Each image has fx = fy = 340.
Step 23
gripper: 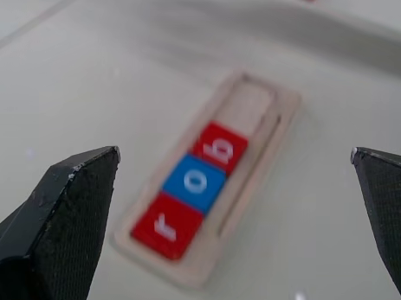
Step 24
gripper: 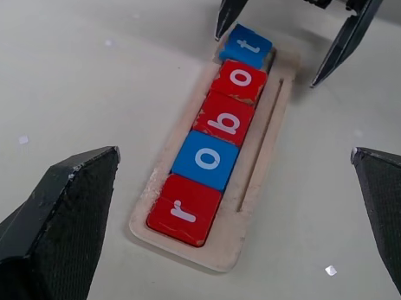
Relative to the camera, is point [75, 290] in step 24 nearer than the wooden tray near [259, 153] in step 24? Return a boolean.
True
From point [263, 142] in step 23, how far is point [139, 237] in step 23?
My estimate is 10.8 cm.
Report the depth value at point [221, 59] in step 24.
I'd say 24.5 cm.
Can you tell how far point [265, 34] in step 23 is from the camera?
It's roughly 31.9 cm from the lens.
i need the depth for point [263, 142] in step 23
I'd estimate 24.1 cm.
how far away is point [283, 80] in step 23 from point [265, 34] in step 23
That's roughly 6.4 cm.
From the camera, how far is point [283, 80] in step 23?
About 28.3 cm.
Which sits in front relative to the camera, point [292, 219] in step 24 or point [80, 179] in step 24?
Going with point [80, 179] in step 24.
